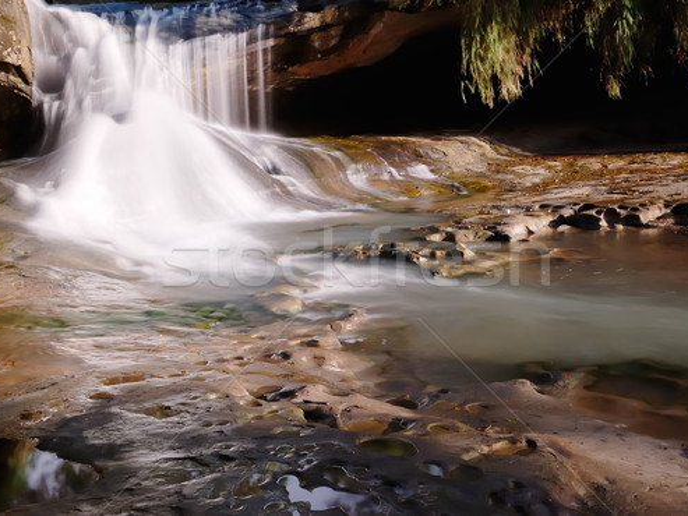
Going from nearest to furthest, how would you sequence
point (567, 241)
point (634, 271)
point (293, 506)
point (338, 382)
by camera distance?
point (293, 506) < point (338, 382) < point (634, 271) < point (567, 241)

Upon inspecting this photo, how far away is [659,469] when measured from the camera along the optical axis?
6.48 feet

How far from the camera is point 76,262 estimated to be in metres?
5.57

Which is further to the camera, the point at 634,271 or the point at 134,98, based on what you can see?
the point at 134,98

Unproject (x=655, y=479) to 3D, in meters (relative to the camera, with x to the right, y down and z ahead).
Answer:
(0.93, 0.66, 1.86)

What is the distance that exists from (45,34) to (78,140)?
11.4 feet

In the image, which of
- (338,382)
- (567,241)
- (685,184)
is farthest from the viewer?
(685,184)

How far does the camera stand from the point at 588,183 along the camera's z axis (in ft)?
31.3

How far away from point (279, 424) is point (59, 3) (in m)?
15.0

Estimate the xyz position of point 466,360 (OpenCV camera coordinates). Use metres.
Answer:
(0.65, 0.55, 3.35)

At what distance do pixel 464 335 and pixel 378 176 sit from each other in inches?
285

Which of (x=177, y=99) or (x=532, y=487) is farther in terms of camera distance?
(x=177, y=99)

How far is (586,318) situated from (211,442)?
2.91 m

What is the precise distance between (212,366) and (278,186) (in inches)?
265

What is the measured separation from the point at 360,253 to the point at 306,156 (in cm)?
487

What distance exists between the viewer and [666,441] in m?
2.27

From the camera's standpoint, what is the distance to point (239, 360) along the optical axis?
317cm

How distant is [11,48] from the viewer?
9.95 meters

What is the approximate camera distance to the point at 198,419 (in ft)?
7.24

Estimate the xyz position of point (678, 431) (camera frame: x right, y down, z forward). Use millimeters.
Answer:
(1274, 661, 2379)

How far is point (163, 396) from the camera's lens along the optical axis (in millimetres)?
2465

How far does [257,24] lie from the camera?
517 inches
